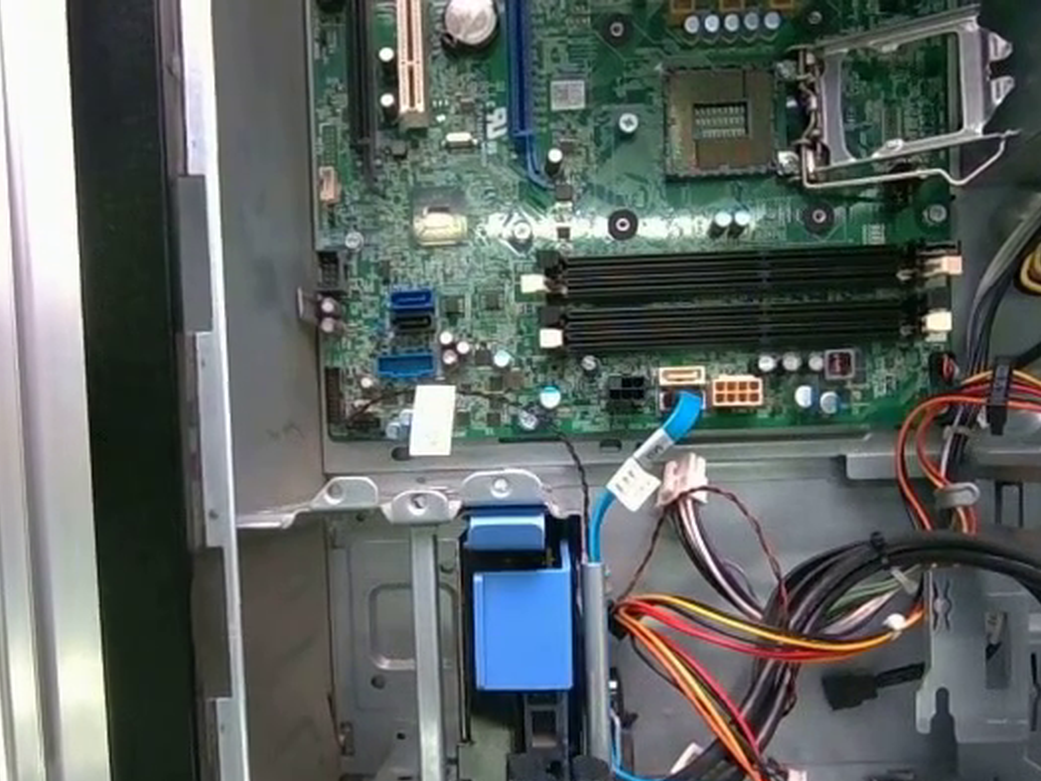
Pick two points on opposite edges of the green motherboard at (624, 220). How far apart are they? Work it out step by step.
True span ≈ 24.2 cm
Opposite edges: (318, 220), (950, 220)
Span in pixels = 950 - 318 = 632 px
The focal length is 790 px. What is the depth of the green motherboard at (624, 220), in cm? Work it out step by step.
Distance = focal length * true span / span in pixels = 790 * 24.2 / 632 = 30.2 cm
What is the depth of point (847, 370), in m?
0.295
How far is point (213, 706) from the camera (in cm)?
16.3
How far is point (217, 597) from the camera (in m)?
0.163
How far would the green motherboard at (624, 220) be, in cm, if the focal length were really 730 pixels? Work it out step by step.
Distance = focal length * true span / span in pixels = 730 * 24.2 / 632 = 28.0 cm
